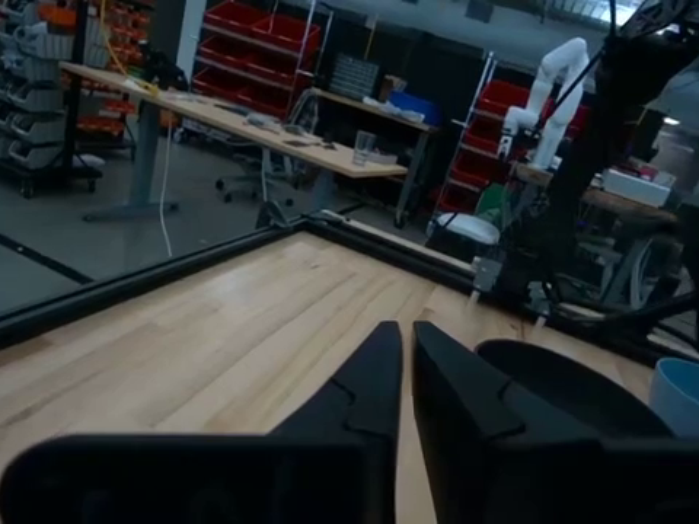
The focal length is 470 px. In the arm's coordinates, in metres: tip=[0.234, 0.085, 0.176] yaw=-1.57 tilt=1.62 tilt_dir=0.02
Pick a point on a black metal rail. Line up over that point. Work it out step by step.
Black metal rail: at (92, 297)
Spot straight below the gripper: below the image
Gap right in the image ≈ -0.220 m
Gap up in the image ≈ 0.295 m
Image right, in the arm's axes = (cos(yaw), sin(yaw)) = (cos(-1.57), sin(-1.57)) = (0.001, -1.000)
Image up, in the arm's axes = (-sin(yaw), cos(yaw)) = (1.000, 0.001)
Move = gap right × image right + gap up × image up = -0.220 × (0.001, -1.000) + 0.295 × (1.000, 0.001) = (0.295, 0.220) m
New position = tip + move = (0.234, 0.085) + (0.295, 0.220) = (0.529, 0.305) m
Distance to move = √(0.295² + 0.220²) = 0.368 m
Already lined up (within 0.02 m)? 0.368 ≥ 0.02, so no
